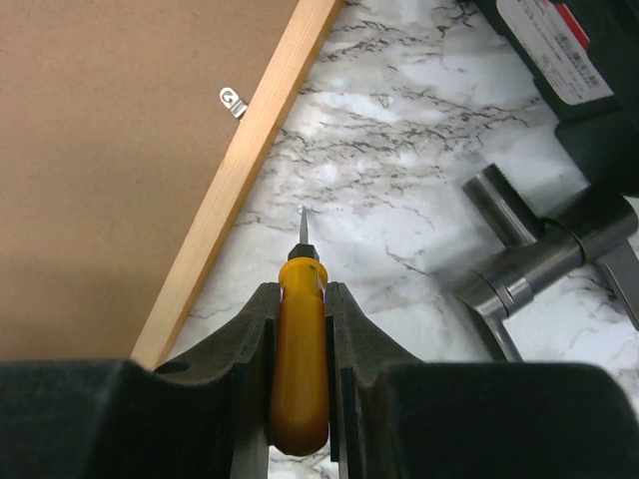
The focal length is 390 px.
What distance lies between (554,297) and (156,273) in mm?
213

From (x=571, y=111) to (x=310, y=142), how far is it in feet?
0.40

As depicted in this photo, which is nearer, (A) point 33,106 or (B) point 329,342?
(B) point 329,342

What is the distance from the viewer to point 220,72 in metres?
0.19

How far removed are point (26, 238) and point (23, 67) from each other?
0.289 feet

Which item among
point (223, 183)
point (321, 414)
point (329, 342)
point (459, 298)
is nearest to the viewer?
point (321, 414)

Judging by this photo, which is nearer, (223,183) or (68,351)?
(223,183)

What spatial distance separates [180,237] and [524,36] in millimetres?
185

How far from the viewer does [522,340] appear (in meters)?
0.21

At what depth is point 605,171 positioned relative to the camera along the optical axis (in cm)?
17.0

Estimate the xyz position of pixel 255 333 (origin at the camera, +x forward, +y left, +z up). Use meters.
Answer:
(0.095, 0.016, -0.022)

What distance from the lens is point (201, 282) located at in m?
0.21

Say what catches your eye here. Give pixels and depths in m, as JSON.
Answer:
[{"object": "screwdriver", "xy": [301, 369], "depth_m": 0.102}, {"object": "similar clip", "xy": [233, 101], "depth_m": 0.191}]

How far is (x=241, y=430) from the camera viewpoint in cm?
7.8

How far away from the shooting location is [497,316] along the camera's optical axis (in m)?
0.17

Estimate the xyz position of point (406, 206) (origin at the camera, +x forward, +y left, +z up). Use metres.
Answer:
(0.205, -0.044, 0.019)

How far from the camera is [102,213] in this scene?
206 mm

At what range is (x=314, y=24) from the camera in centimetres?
17.9
